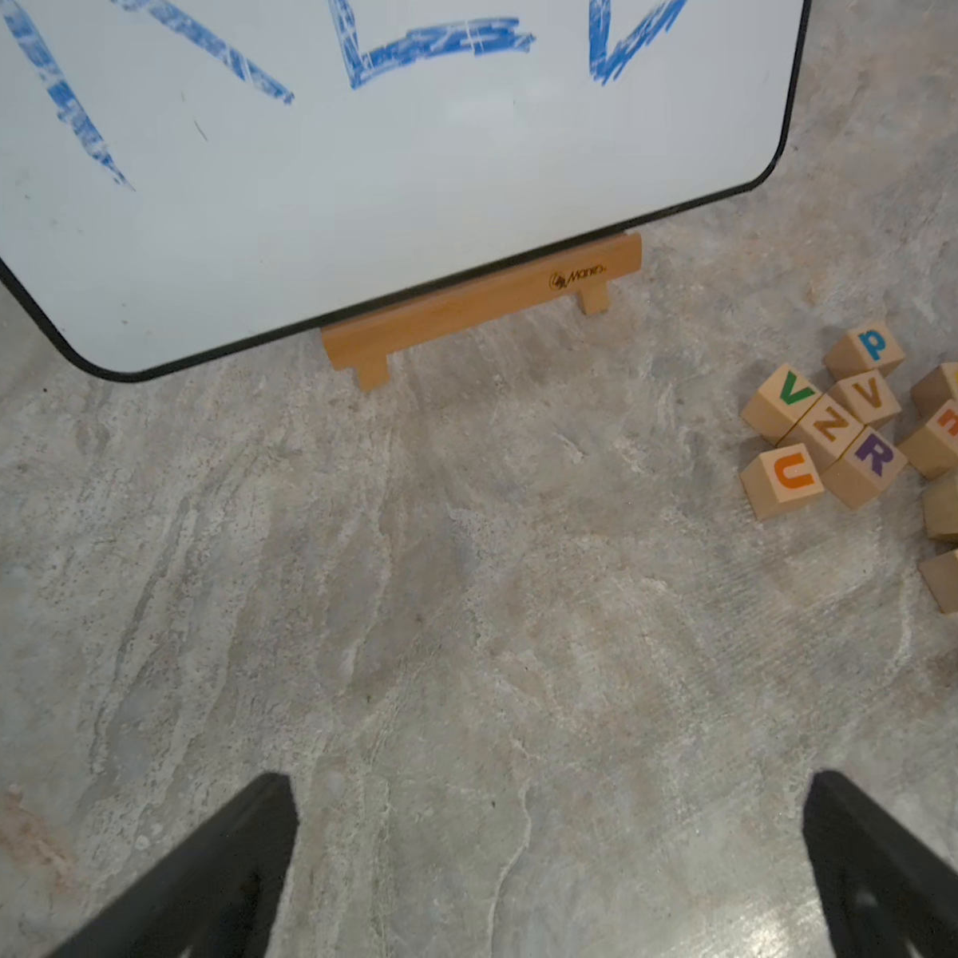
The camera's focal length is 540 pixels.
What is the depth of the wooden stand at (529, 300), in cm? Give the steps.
Physical size ≈ 18.9 cm
Opposite edges: (331, 364), (641, 264)
Apparent size = √((641 − 331)² + (364 − 264)²) = 326 px
Depth = focal length × physical size / apparent size = 540 × 18.9 / 326 = 31.3 cm
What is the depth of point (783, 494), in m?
0.302
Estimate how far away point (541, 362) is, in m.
0.355
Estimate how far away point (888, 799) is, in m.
0.277
